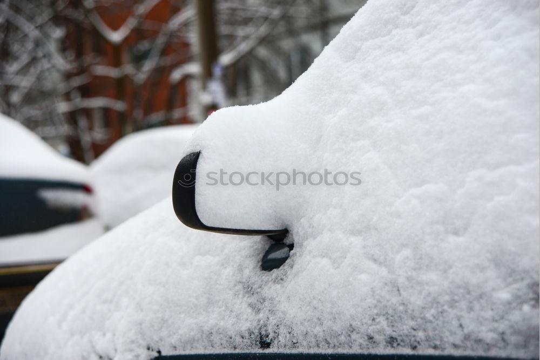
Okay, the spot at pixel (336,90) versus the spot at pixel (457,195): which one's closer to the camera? spot at pixel (457,195)
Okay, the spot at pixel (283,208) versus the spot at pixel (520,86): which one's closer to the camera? spot at pixel (520,86)
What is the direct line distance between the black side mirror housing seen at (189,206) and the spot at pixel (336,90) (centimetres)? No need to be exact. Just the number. 32
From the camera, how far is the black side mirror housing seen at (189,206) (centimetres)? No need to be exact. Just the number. 87
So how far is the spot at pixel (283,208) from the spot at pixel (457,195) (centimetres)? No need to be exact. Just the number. 28
